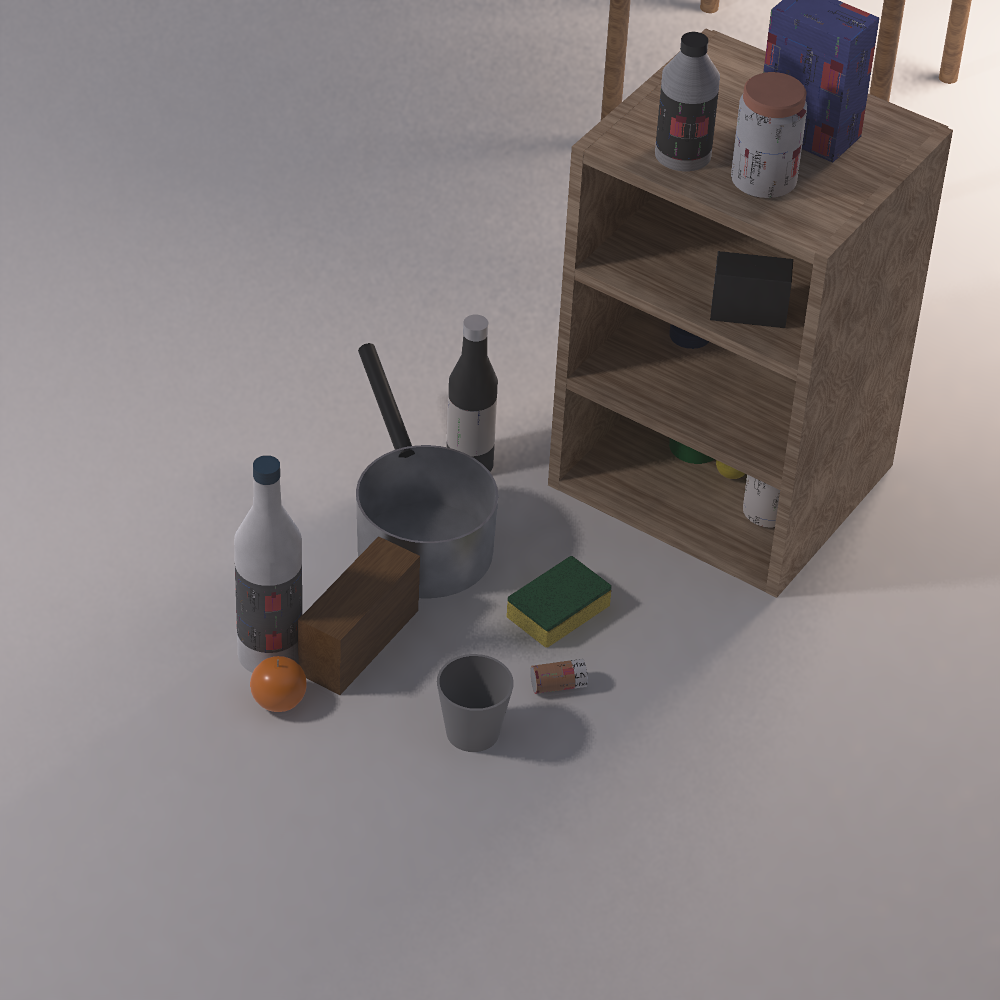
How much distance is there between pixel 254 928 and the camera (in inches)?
124.34

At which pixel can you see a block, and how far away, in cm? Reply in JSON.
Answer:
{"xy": [358, 615], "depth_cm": 337.3}

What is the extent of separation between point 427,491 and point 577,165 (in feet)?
1.660

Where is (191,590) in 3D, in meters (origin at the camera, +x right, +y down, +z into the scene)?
(-0.368, 0.108, 3.520)

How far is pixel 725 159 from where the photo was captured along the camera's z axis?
3310 millimetres

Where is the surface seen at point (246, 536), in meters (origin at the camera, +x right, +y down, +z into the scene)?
(-0.283, 0.041, 3.295)

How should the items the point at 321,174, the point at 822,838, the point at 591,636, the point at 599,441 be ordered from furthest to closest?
the point at 321,174, the point at 599,441, the point at 591,636, the point at 822,838

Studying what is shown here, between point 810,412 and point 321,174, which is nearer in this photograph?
point 810,412

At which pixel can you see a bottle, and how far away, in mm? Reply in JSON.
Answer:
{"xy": [267, 573], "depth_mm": 3307}

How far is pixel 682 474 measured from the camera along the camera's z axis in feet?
12.066

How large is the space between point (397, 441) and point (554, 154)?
0.747 meters

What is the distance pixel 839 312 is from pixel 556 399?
0.425 metres

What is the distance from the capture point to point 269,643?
3385 millimetres

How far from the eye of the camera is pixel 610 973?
10.282 ft

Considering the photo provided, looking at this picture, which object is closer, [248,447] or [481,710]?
[481,710]

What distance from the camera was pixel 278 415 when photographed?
3750mm

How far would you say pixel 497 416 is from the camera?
376.6cm

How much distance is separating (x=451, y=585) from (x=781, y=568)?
39.4 centimetres

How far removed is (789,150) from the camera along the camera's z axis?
3.215 m
